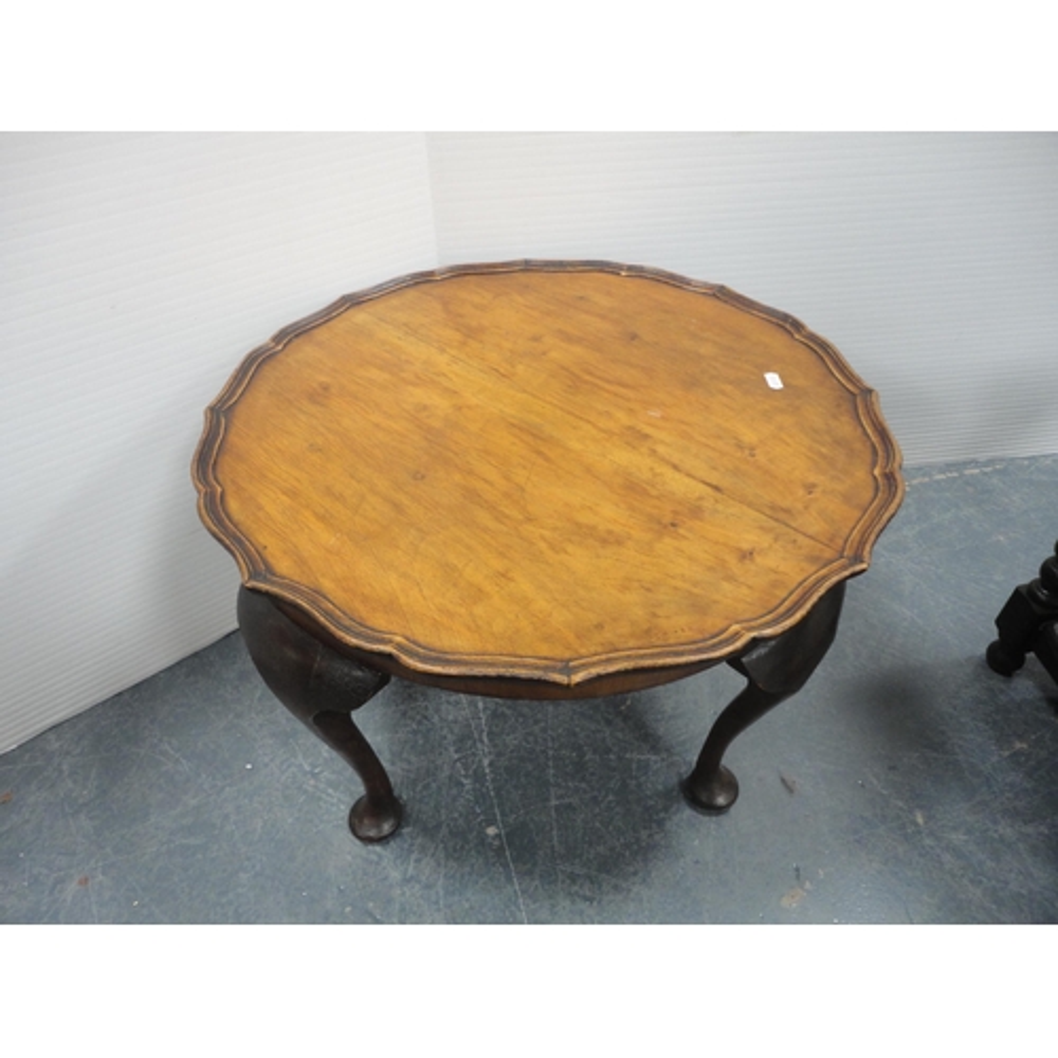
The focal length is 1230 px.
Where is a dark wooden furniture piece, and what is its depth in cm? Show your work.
Pixel: (542, 496)
Endpoints: (199, 508), (898, 477)
Span in pixels = √((898 − 199)² + (508 − 477)²) = 700 px
True span ≈ 63.4 cm
Depth = focal length × true span / span in pixels = 1230 × 63.4 / 700 = 111.4 cm
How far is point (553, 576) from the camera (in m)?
1.03
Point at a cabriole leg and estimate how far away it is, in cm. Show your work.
Pixel: (322, 701)
Endpoints: (246, 589), (398, 826)
Span in pixels = √((398 − 246)² + (826 − 589)²) = 282 px
True span ≈ 25.0 cm
Depth = focal length × true span / span in pixels = 1230 × 25.0 / 282 = 109.0 cm
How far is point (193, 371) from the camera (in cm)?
131.2
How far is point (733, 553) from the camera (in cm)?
104.7
